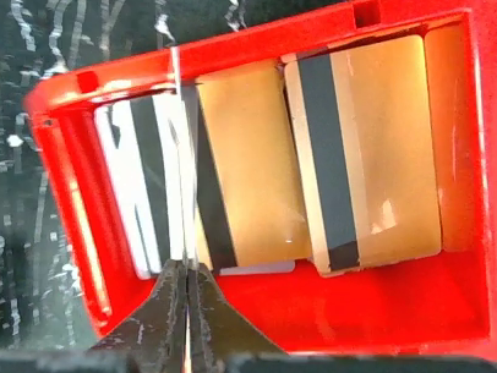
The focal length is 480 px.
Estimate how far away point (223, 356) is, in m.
0.077
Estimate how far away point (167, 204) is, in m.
0.218
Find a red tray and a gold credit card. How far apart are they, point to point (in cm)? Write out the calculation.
Red tray: at (449, 302), depth ≈ 17.3 cm
Gold credit card: at (359, 98), depth ≈ 17.1 cm
Offset in the image plane ≈ 8.1 cm
Depth offset = 17.3 - 17.1 = 0.2 cm
Distance = √(offset in the image plane² + depth offset²) = √(8.1² + 0.2²) = 8.1 cm
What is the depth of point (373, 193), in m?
0.184
